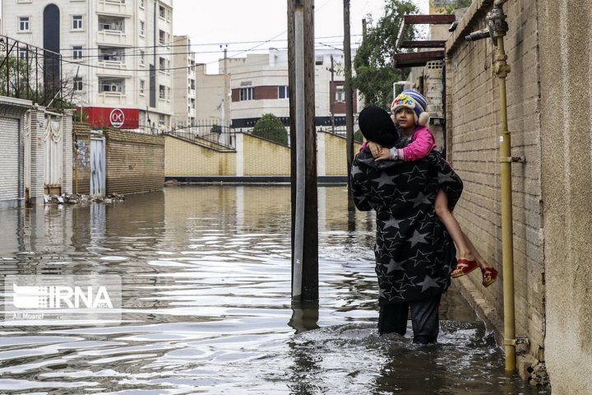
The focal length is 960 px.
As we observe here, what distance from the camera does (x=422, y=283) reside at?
6156 mm

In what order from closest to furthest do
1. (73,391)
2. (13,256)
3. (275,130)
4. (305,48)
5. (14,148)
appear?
1. (73,391)
2. (305,48)
3. (13,256)
4. (14,148)
5. (275,130)

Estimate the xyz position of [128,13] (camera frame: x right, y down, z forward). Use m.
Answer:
(-12.51, -13.74, 71.81)

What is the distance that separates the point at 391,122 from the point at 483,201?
2366mm

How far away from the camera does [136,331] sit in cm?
746

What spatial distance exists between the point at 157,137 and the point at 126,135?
22.6 ft

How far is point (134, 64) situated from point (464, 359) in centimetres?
6984

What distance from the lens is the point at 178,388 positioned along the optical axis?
5480mm

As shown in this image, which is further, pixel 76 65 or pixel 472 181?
pixel 76 65

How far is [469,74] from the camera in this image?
365 inches

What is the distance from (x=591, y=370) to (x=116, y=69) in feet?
230

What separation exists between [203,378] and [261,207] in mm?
21839

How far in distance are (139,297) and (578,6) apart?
6069 mm

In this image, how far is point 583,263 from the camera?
14.1 ft

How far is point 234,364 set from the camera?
6.16 metres

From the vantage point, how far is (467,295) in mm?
9141

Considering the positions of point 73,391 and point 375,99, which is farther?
point 375,99

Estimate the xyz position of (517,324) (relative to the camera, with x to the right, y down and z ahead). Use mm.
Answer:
(1482, 849, 6422)

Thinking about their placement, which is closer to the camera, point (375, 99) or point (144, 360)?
point (144, 360)

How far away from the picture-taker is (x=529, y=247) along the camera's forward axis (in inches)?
230

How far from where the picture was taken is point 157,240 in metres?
16.0

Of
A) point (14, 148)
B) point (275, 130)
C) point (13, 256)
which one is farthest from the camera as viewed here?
point (275, 130)

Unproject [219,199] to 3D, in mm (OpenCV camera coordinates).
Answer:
(-2696, 72, 33688)
